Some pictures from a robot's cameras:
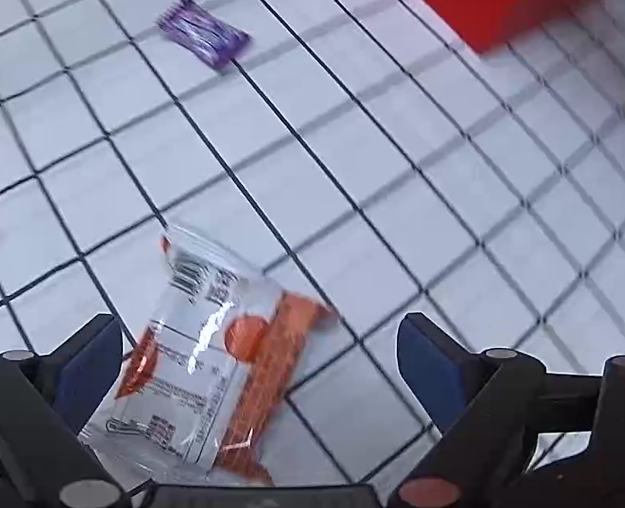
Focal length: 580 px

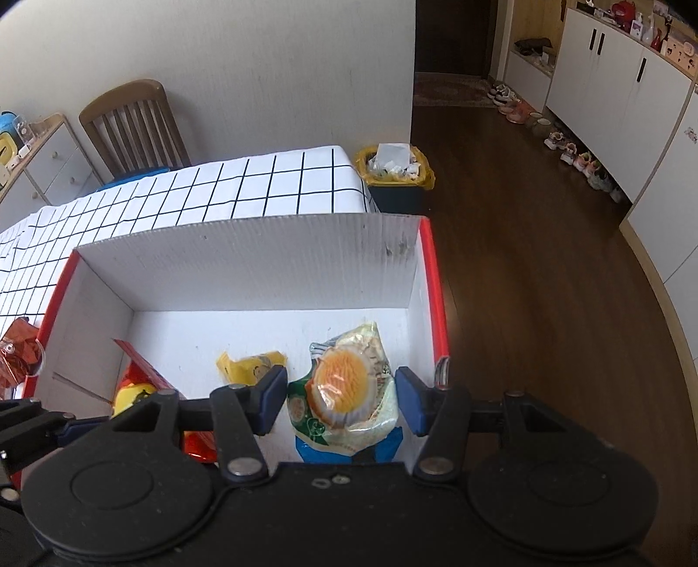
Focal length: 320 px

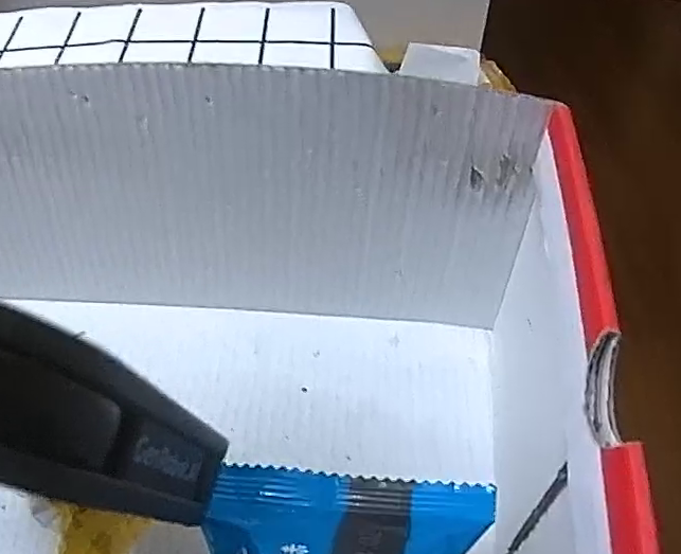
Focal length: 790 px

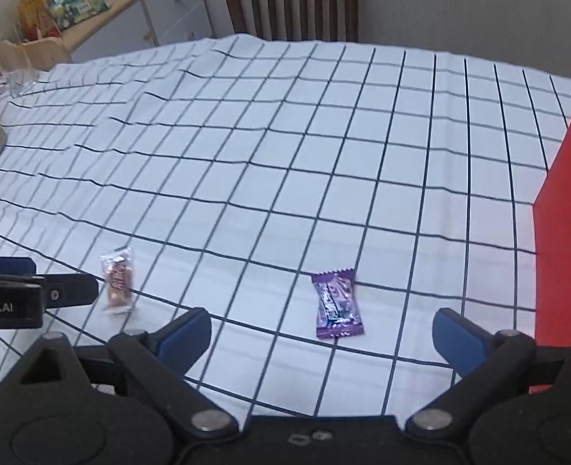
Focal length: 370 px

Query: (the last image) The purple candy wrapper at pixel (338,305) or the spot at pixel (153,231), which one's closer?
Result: The purple candy wrapper at pixel (338,305).
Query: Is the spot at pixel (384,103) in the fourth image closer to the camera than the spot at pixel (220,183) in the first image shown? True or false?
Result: False.
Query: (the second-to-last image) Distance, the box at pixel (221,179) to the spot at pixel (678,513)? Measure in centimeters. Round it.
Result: About 104 cm.
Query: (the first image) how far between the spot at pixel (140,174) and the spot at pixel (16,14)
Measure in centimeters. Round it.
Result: About 13 cm.
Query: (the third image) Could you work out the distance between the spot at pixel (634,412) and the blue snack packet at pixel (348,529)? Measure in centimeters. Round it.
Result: About 115 cm.
